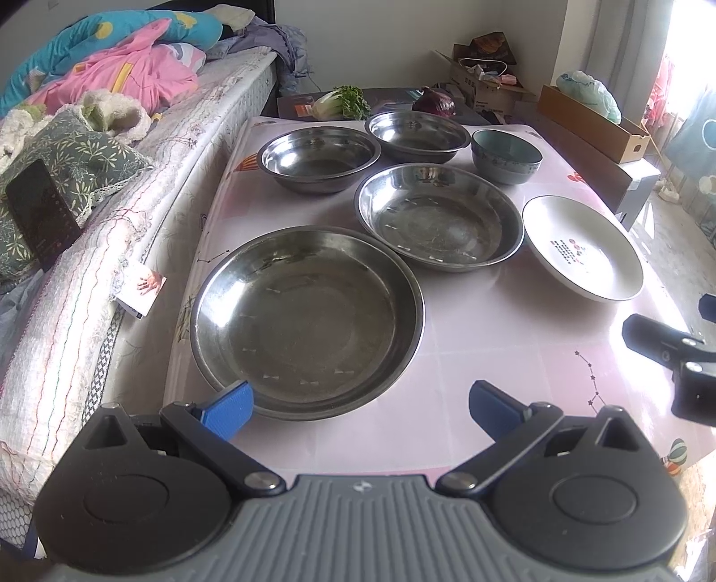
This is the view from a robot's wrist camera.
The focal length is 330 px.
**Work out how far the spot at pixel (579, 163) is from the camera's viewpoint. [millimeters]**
893 mm or so.

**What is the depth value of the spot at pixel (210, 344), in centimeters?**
I'd estimate 25.9 cm.

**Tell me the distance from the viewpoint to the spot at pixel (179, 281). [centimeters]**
I'd estimate 47.1 cm.

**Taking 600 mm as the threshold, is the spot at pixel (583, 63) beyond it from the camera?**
yes

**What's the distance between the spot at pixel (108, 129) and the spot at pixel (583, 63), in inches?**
Straight line: 74.4 in.

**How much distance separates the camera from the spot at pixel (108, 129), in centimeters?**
Its depth is about 44.2 cm.

